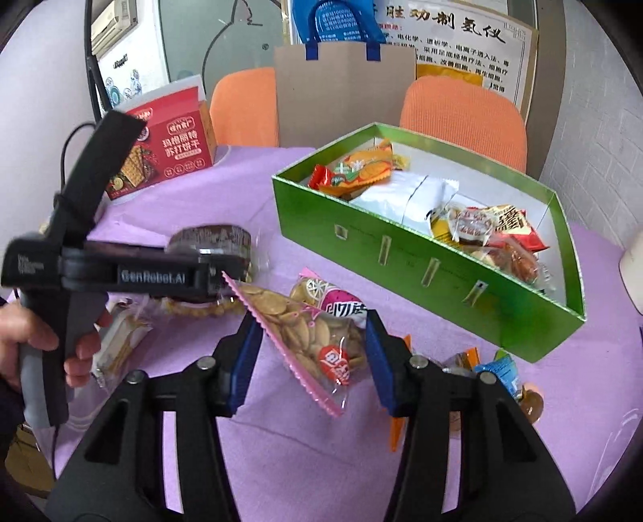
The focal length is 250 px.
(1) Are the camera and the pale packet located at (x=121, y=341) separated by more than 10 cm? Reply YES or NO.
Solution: YES
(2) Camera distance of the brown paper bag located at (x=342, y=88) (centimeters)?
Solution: 59.1
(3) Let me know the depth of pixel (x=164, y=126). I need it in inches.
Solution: 12.4
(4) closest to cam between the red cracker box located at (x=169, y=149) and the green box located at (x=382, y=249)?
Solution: green box
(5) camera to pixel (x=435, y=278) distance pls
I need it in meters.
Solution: 0.154
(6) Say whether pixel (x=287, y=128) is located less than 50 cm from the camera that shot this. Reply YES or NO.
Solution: NO
